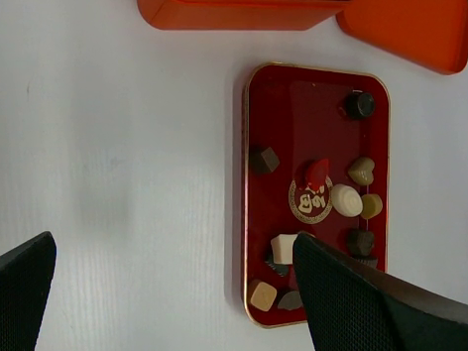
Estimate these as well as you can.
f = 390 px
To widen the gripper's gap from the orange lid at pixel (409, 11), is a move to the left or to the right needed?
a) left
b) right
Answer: a)
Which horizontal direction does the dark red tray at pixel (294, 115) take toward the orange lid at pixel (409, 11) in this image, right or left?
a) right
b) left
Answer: a)
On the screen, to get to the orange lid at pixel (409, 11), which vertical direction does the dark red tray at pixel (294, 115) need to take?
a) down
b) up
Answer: b)
